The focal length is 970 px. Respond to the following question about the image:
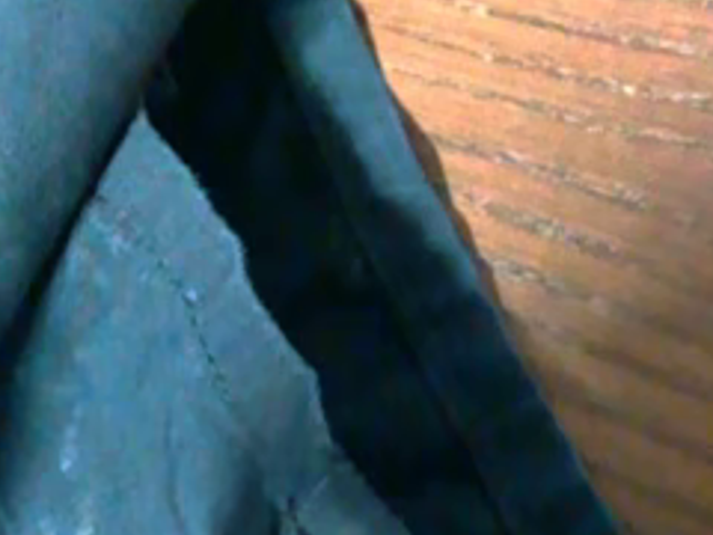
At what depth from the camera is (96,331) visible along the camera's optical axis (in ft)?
0.419

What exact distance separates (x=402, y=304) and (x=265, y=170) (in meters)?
0.027

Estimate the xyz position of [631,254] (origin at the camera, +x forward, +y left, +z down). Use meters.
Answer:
(0.123, -0.035, -0.002)

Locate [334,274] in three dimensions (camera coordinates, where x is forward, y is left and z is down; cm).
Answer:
(12.8, 0.3, 0.1)

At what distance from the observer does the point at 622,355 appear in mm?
122

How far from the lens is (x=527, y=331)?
0.417 feet

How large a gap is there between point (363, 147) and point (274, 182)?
0.52 inches

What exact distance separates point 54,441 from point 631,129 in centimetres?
8.7

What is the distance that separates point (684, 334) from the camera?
11.9 cm

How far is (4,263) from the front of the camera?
0.406 feet

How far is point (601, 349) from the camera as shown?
0.123 metres

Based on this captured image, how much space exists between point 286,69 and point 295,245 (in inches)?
0.96

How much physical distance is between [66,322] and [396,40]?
0.201 feet

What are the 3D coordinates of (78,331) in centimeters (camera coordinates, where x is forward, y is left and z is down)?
(12.9, 3.7, 0.9)

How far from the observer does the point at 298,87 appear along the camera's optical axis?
13.3cm

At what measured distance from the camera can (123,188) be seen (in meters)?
0.127

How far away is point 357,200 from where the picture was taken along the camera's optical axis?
12.9 centimetres

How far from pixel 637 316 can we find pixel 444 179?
3.3 cm
